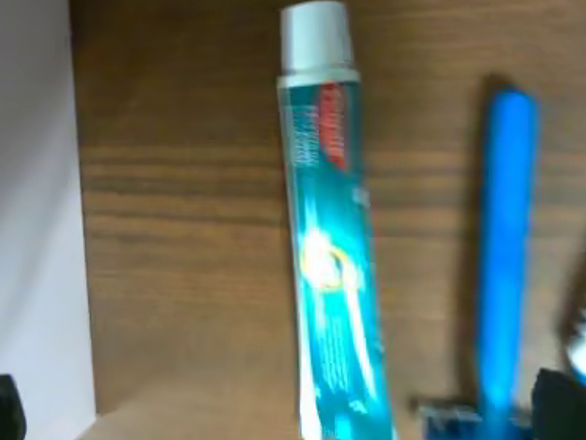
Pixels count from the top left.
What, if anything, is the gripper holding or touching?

Nothing.

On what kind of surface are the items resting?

The items are resting on a brown surface with a wood-grain appearance.

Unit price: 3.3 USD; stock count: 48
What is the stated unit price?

3.3 USD

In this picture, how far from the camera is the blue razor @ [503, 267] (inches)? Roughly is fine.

about 6 inches

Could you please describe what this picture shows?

The picture is a slightly blurry view of a teal tube with a white cap and a blue-handled item lying on a brown wood-grain surface, with a white edge at the left.

